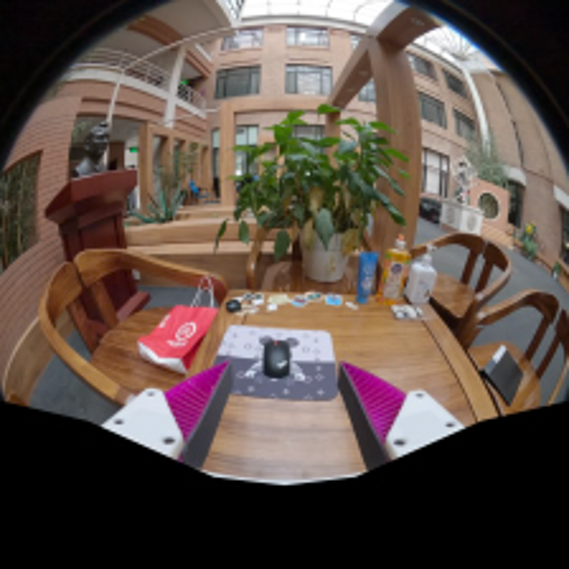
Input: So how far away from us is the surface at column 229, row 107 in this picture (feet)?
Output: It's 11.1 feet away.
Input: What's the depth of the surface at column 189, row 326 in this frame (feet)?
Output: Around 2.4 feet.
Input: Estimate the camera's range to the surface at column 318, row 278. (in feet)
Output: The surface at column 318, row 278 sits about 3.7 feet away.
